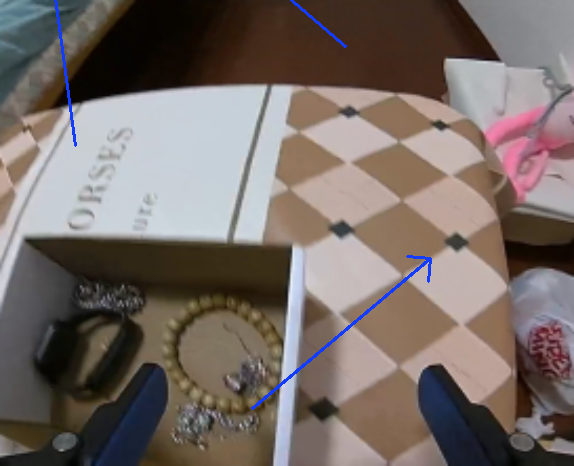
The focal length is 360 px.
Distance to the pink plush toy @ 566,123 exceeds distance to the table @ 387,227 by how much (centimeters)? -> Around 27.7 centimetres.
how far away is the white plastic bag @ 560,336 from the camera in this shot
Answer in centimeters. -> Around 43.5 centimetres.
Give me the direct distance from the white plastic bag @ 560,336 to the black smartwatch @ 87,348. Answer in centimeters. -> Around 63.4 centimetres.
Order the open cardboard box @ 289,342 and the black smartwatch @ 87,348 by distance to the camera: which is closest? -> The open cardboard box.
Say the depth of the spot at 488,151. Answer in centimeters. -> Around 31.8 centimetres.
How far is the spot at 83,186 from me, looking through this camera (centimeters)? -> Around 28.6 centimetres.
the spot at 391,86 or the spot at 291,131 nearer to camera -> The spot at 291,131.
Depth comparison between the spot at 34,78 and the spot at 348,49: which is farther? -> The spot at 348,49.
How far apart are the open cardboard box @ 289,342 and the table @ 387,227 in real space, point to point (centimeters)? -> Around 13.4 centimetres.
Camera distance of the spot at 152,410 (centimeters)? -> Around 9.1 centimetres.
